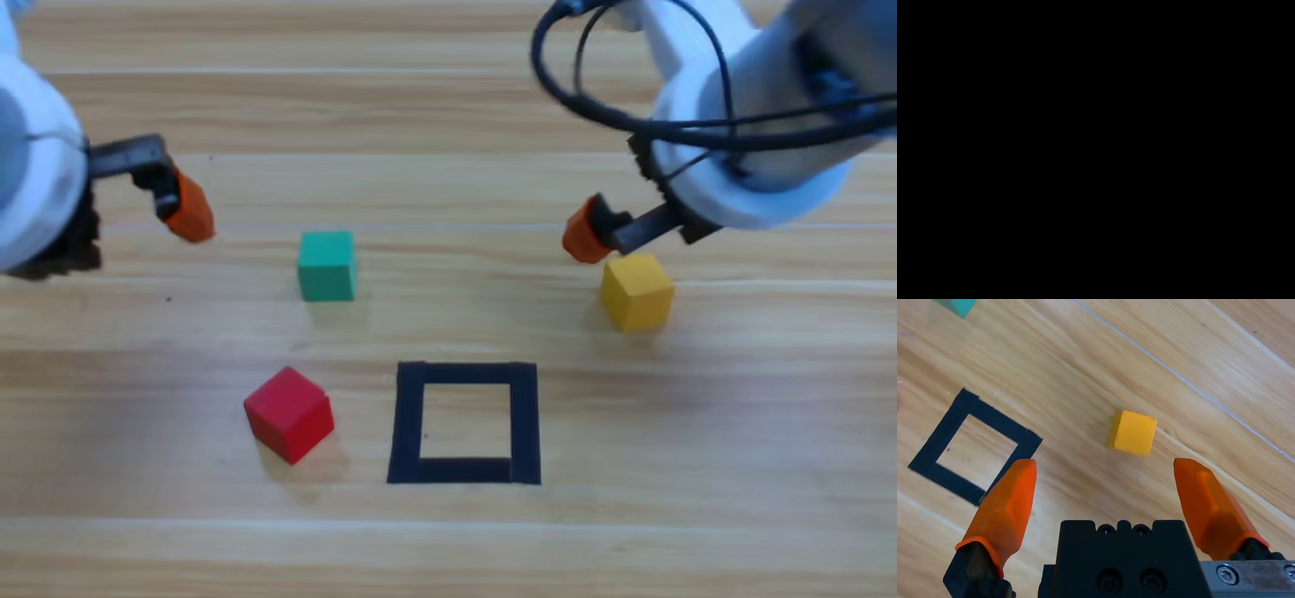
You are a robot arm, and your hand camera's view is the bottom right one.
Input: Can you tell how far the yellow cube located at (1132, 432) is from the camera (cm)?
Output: Roughly 25 cm
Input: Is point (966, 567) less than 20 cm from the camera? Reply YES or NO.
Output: YES
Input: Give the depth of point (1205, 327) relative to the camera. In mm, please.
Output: Roughly 300 mm
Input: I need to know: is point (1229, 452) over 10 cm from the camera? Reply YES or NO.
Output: YES
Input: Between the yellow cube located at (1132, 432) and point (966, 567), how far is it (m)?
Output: Roughly 0.20 m
